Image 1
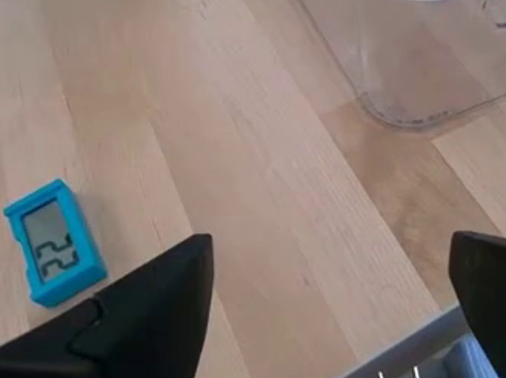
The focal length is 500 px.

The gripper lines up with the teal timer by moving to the left.
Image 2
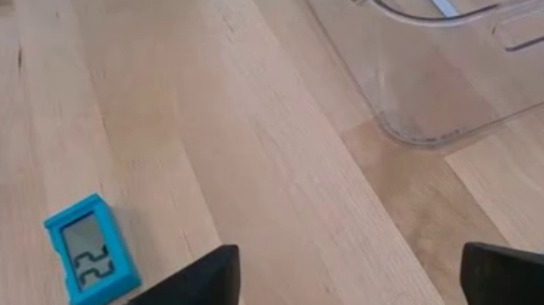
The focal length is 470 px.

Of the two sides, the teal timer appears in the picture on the left.
